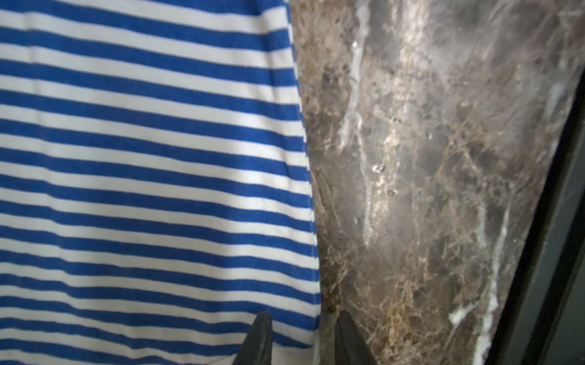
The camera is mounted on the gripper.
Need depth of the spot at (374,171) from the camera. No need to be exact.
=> About 4 inches
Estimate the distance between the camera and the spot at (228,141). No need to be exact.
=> About 3 inches
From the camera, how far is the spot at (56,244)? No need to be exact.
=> About 4 inches
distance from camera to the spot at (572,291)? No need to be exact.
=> About 4 inches
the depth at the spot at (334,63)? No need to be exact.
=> About 3 inches
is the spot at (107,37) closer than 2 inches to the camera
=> No
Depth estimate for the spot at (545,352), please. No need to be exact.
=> About 4 inches
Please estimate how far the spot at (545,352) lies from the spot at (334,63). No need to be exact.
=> About 6 inches
